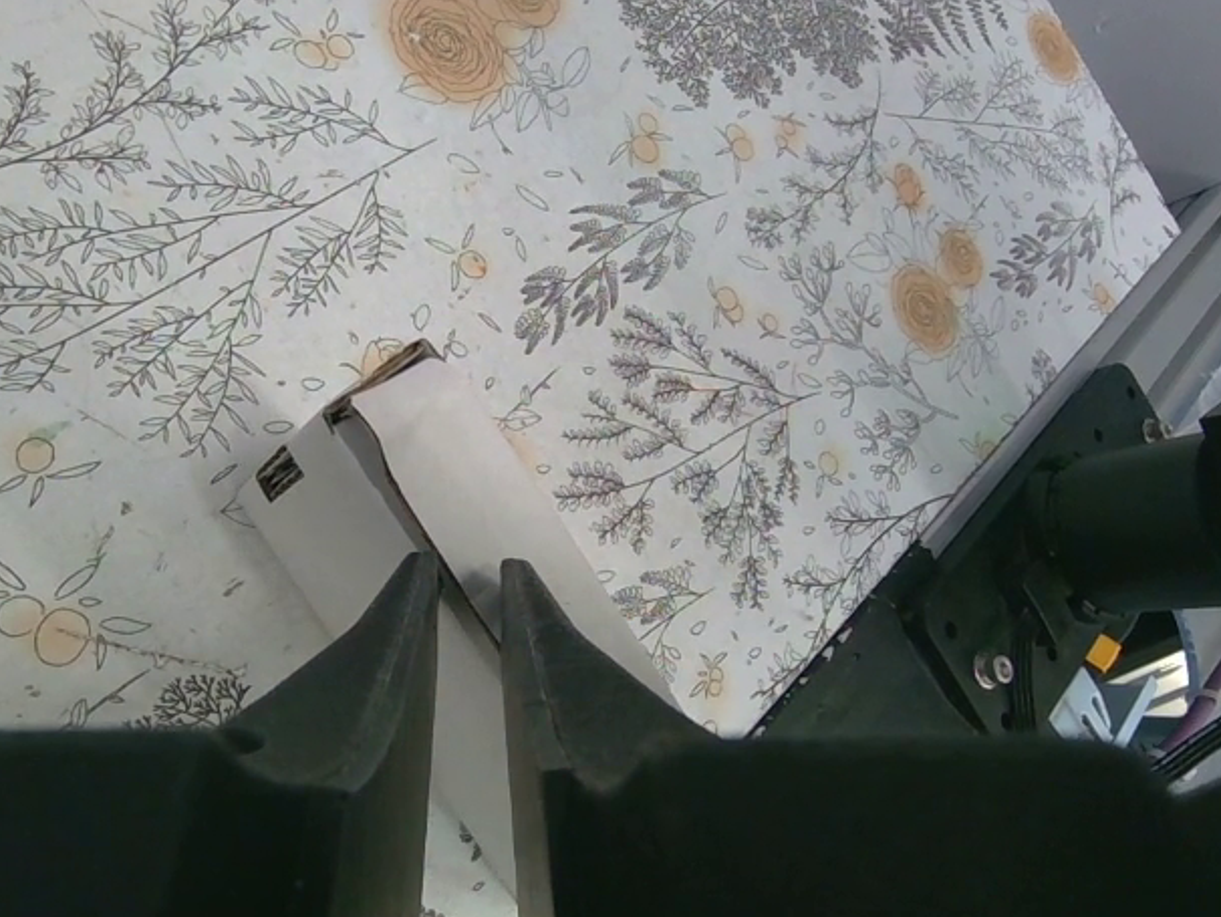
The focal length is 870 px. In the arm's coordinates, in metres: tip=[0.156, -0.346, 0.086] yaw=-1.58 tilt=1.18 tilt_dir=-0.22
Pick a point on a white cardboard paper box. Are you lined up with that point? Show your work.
White cardboard paper box: pixel (395, 478)
Where the gripper would land if lowered vertically: (467, 579)
Gap right in the picture ≈ -0.013 m
Gap up in the picture ≈ 0.017 m
Picture right, in the arm's axes = (cos(yaw), sin(yaw)) = (cos(-1.58), sin(-1.58)) = (-0.009, -1.000)
Picture up, in the arm's axes = (-sin(yaw), cos(yaw)) = (1.000, -0.009)
Move = gap right × picture right + gap up × picture up = -0.013 × (-0.009, -1.000) + 0.017 × (1.000, -0.009) = (0.017, 0.013) m
Target = tip + move = (0.156, -0.346) + (0.017, 0.013) = (0.173, -0.333) m
Distance to move = √(0.017² + 0.013²) = 0.021 m
Lined up (within 0.02 m)? 0.021 ≥ 0.02, so no
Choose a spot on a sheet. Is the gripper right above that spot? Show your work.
Sheet: pixel (51, 218)
Where the gripper would land if lowered vertically: (467, 579)
Gap right in the picture ≈ -0.075 m
Gap up in the picture ≈ 0.093 m
Picture right, in the arm's axes = (cos(yaw), sin(yaw)) = (cos(-1.58), sin(-1.58)) = (-0.009, -1.000)
Picture up, in the arm's axes = (-sin(yaw), cos(yaw)) = (1.000, -0.009)
Move = gap right × picture right + gap up × picture up = -0.075 × (-0.009, -1.000) + 0.093 × (1.000, -0.009) = (0.094, 0.074) m
Target = tip + move = (0.156, -0.346) + (0.094, 0.074) = (0.250, -0.272) m
Distance to move = √(0.094² + 0.074²) = 0.120 m
Lined up (within 0.02 m)? 0.120 ≥ 0.02, so no
